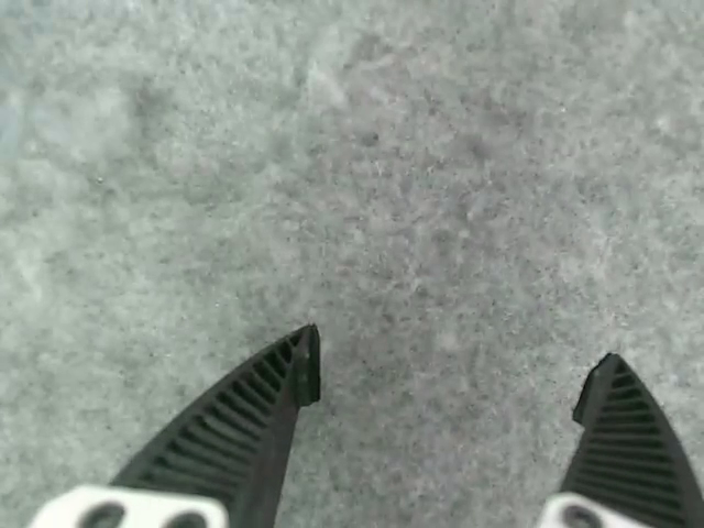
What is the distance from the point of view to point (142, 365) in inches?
5.02

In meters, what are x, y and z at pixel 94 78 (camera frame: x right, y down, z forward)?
(-0.071, -0.049, 0.132)

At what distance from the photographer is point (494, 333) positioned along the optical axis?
14.0 cm

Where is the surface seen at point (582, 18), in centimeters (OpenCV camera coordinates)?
(6.7, -7.5, 15.1)

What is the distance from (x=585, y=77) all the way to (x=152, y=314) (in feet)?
0.46

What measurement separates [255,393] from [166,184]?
0.07 m

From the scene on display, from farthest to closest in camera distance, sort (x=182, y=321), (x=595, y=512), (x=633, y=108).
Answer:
(x=633, y=108)
(x=182, y=321)
(x=595, y=512)

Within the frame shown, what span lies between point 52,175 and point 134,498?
94 mm

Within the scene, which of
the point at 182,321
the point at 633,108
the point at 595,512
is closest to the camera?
the point at 595,512

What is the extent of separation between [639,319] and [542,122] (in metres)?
0.06

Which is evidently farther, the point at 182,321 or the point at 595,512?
the point at 182,321

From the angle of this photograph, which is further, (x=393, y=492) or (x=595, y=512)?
(x=393, y=492)

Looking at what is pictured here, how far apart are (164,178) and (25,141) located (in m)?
0.04

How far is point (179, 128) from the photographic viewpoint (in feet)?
0.44

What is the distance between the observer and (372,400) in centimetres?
13.3

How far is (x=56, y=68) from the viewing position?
0.431 feet

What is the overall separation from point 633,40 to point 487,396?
0.383 feet

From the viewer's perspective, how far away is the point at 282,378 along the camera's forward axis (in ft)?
0.34

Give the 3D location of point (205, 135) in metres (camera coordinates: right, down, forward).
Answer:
(-0.043, -0.035, 0.134)

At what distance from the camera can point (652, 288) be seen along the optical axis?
14.6 centimetres

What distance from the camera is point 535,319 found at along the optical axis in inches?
5.57

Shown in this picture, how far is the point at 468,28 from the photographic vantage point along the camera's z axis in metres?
0.15
